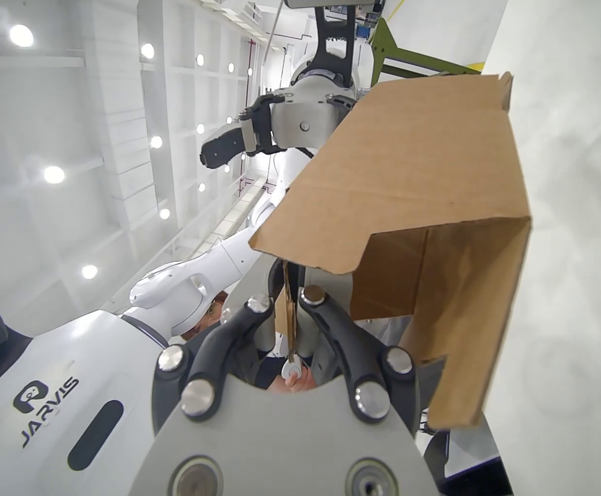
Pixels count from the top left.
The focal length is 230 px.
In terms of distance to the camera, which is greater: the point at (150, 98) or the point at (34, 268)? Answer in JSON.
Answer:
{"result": "point at (150, 98)"}
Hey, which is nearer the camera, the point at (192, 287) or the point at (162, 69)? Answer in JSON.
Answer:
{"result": "point at (192, 287)"}
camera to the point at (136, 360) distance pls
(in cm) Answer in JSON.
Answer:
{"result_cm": 29.1}
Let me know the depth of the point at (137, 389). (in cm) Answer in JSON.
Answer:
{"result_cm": 27.0}
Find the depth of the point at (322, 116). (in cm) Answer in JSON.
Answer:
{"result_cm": 17.9}
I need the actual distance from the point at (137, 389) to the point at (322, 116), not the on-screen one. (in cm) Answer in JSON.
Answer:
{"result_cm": 36.3}
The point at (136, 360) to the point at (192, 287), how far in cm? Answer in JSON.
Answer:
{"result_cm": 17.4}
